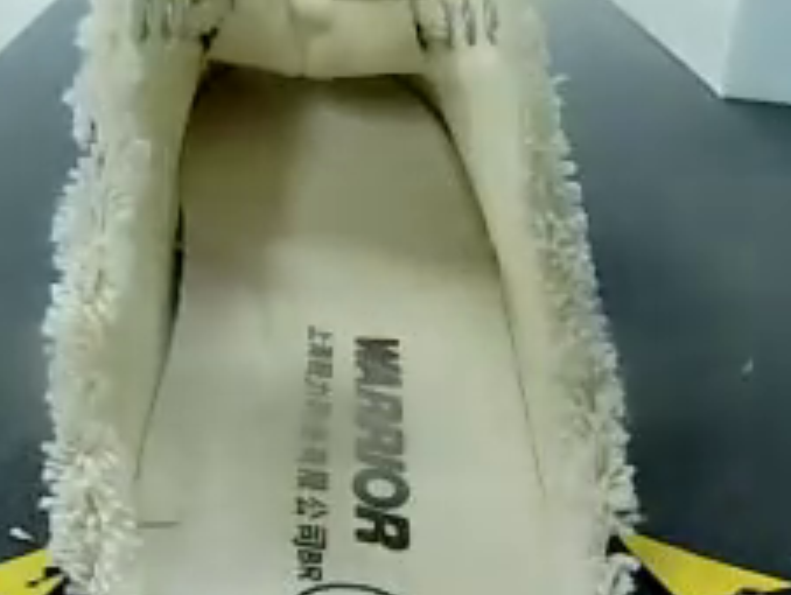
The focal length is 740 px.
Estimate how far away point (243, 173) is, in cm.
17.1
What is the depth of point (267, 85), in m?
0.19
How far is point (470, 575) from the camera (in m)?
0.10
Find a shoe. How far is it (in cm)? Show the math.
Pixel: (341, 481)
Edges: (50, 361), (597, 302)
Apparent size = sqrt((597 - 50)**2 + (361 - 302)**2) = 550 px
True size ~ 8.4 cm
Distance = focal length * true size / apparent size = 740 * 8.4 / 550 = 11.3 cm
